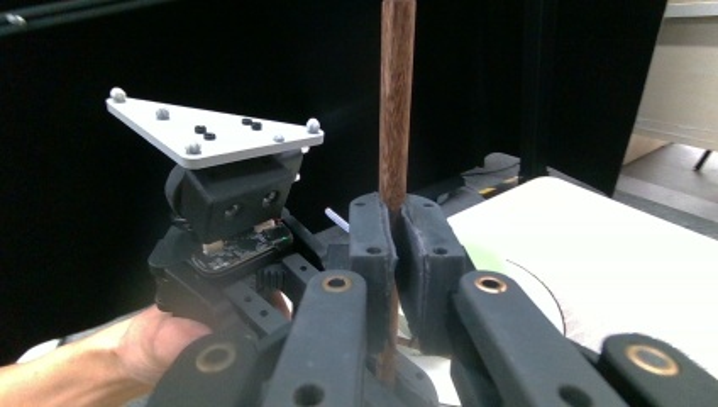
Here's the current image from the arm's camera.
distance camera the point at (x=173, y=78)
97.4 cm
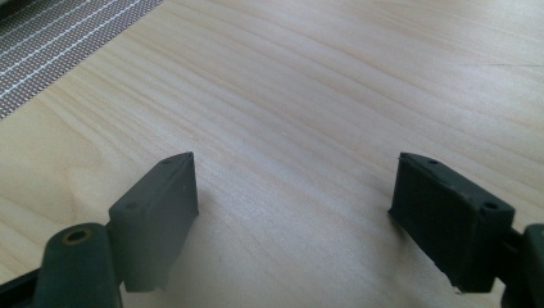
distance camera the point at (x=438, y=76)
13.7 cm
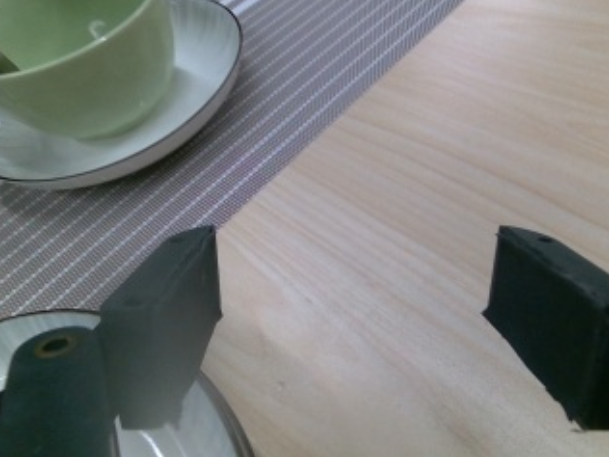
distance camera the point at (x=284, y=124)
25.0 cm
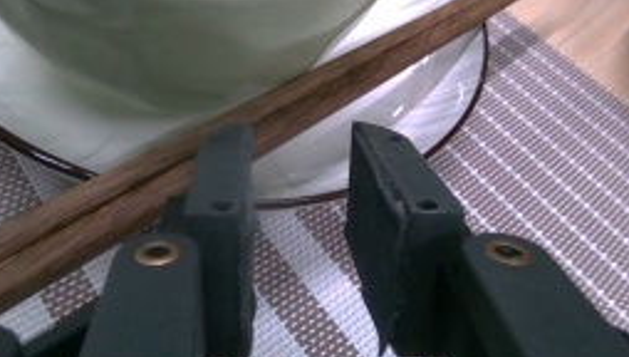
distance camera the point at (x=501, y=313)
6.3 cm
